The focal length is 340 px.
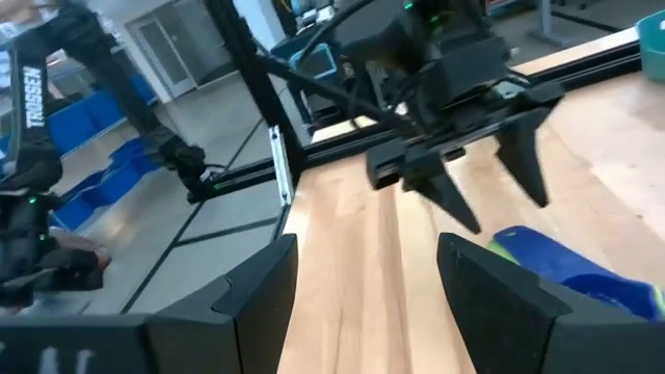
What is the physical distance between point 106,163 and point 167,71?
2106 mm

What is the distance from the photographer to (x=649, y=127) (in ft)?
1.316

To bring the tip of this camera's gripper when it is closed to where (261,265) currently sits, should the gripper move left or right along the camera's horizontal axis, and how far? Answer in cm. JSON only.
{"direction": "left", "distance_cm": 2.8}

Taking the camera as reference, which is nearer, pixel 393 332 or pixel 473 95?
pixel 473 95

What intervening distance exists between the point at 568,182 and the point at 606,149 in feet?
0.242

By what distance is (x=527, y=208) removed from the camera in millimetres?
375

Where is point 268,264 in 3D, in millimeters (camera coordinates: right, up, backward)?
(-16, -18, -80)

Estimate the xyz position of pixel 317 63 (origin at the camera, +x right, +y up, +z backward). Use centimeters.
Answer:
(-12.4, 90.6, -243.9)

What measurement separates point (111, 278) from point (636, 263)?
2.880 m

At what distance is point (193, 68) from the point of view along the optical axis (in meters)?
4.956

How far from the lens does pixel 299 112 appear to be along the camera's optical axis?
278.8cm

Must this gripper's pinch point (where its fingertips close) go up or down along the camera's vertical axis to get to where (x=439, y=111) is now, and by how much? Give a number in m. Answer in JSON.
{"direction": "up", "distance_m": 0.085}

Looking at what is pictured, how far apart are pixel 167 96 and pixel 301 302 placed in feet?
17.486

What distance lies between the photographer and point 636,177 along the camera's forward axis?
0.351 m

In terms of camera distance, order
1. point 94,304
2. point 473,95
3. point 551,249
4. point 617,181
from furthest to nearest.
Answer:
point 94,304 → point 617,181 → point 473,95 → point 551,249

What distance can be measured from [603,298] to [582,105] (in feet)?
1.250

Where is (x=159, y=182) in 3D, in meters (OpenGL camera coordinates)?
(-1.984, 0.068, -3.788)

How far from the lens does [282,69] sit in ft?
1.853

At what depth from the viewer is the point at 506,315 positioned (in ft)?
0.229

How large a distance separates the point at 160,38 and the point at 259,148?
280.0cm

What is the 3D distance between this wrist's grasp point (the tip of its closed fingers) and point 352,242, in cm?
33.7

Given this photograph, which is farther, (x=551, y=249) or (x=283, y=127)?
(x=283, y=127)

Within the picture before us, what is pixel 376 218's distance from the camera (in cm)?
46.2

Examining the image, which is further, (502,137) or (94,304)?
(94,304)

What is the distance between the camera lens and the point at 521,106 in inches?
11.47

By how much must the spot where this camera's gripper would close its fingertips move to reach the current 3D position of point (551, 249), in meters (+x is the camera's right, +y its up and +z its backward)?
(0.155, -0.028, -0.145)

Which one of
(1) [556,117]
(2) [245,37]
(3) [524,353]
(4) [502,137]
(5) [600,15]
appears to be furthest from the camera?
(5) [600,15]
